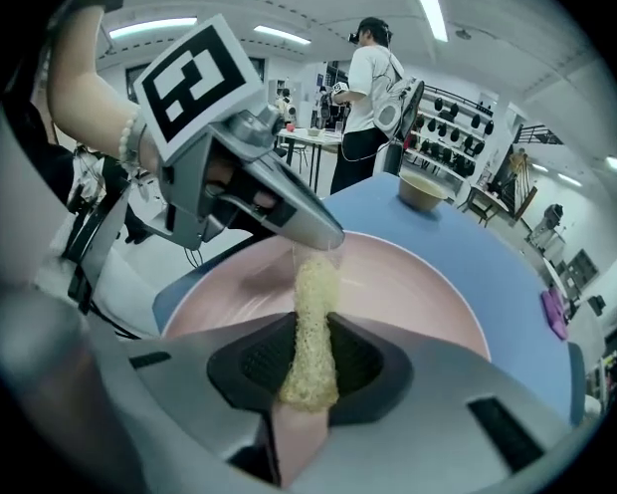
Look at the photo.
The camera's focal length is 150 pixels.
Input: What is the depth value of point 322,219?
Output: 11.6cm
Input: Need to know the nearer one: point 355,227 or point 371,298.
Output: point 371,298
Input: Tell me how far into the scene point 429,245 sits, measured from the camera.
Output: 20.0cm
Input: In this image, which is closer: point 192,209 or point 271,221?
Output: point 192,209
